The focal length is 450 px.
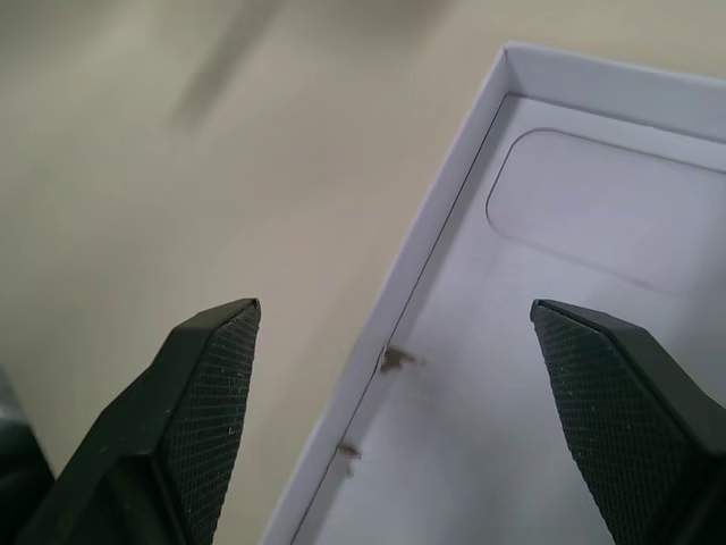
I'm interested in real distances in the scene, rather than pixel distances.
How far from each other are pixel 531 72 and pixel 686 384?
0.124 metres

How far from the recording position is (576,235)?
0.145m

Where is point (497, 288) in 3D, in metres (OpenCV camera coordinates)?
(0.046, 0.006, 0.146)

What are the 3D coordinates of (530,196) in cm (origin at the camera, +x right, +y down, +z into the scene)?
(5.9, -2.6, 15.2)

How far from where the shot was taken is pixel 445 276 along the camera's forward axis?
0.497 ft

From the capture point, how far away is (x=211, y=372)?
0.237ft

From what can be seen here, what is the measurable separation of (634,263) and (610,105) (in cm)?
5.4

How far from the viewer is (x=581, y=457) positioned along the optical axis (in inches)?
3.20

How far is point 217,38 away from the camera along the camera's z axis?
8.60 inches

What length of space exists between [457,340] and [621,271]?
54 millimetres

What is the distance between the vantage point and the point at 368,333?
0.136 metres

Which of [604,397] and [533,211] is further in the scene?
[533,211]

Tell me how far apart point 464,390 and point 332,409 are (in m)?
0.041

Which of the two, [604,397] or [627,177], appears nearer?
[604,397]

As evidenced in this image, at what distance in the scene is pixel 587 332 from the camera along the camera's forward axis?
80 millimetres

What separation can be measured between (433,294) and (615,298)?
5.5 centimetres

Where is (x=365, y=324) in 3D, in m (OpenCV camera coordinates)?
(0.003, 0.016, 0.134)

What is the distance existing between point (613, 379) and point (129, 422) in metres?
0.073

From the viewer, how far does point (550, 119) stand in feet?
0.514

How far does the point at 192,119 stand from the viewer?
0.212 meters
